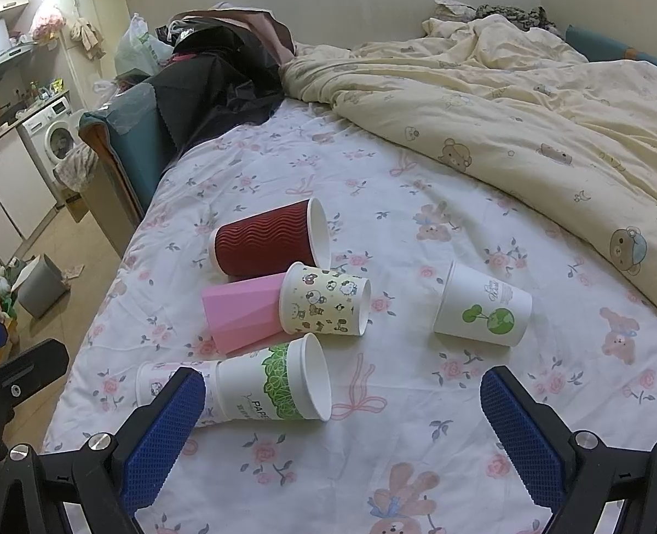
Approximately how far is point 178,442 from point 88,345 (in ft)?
1.139

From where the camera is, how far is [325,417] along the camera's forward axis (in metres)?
0.244

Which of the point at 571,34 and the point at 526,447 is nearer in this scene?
the point at 526,447

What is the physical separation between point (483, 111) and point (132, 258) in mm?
601

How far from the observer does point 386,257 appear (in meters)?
0.396

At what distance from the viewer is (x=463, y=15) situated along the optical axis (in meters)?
1.105

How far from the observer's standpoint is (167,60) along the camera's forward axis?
0.942m

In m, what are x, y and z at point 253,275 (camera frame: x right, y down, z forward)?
(-0.086, 0.009, 0.378)

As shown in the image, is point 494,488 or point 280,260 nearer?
point 494,488

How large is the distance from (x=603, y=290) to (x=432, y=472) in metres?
0.265

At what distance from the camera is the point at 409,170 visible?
525 millimetres

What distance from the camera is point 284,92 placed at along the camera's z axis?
963 millimetres

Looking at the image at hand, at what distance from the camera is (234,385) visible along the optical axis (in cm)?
24.1

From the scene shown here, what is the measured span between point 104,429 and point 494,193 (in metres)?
0.563

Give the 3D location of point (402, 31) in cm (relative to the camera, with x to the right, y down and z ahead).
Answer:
(31.9, -106.7, 122.8)

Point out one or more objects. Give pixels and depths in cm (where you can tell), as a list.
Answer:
- rumpled cream bear-print duvet (575, 118): 49.2 cm
- green tree logo (475, 312): 26.1 cm
- dark red ribbed cup (268, 243): 34.8 cm
- cartoon-print cup (326, 306): 28.8 cm
- pink faceted cup (241, 315): 29.8 cm
- grey bin (41, 285)

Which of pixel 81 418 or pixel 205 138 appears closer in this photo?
pixel 81 418

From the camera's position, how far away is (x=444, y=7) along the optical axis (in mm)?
1111
